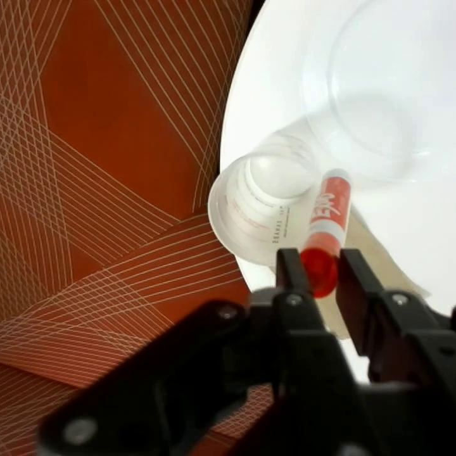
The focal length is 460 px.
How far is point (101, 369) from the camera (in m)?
1.004
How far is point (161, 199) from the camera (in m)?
0.802
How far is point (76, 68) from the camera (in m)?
0.717
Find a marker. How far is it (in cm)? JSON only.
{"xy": [330, 206], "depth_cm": 20.9}
